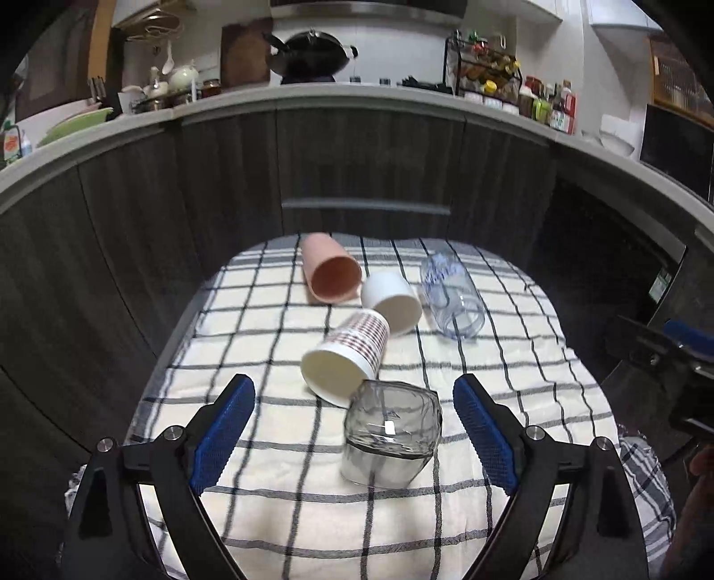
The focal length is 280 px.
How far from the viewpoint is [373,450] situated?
0.147 meters

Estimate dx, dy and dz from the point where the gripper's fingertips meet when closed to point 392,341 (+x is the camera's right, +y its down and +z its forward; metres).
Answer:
(0.047, 0.013, 0.203)

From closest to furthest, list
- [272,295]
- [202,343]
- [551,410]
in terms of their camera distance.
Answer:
1. [551,410]
2. [202,343]
3. [272,295]

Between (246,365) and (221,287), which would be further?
(221,287)

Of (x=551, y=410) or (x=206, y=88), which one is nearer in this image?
(x=551, y=410)

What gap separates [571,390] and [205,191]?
1.105 meters

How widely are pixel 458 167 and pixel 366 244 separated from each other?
1.749 ft

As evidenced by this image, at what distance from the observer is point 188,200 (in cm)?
82.7

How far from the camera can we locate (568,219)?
704mm

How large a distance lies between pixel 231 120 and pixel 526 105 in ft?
3.858

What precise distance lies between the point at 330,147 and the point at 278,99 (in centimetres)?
23.0

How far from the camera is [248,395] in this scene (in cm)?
10.2

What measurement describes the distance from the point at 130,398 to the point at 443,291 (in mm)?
833

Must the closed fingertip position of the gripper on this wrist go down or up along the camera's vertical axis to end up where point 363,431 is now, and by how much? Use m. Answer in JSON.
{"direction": "down", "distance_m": 0.044}

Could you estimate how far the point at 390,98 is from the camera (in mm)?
641

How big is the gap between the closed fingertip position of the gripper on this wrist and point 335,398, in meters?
0.138

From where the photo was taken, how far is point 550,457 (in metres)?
0.053

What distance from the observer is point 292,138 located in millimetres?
724

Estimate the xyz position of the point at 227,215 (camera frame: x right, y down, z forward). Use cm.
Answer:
(-45.8, -31.5, 88.2)

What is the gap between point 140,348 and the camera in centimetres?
62.9

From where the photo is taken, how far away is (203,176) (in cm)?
77.6

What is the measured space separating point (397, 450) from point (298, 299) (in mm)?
279

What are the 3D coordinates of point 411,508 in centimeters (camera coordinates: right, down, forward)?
(4.8, 17.3, 17.9)

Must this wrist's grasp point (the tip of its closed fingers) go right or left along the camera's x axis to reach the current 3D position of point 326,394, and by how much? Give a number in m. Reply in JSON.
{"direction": "left", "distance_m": 0.026}

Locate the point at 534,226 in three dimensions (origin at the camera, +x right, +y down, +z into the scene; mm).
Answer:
(721, -305, 895)

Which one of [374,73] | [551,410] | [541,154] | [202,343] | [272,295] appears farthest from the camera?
[374,73]
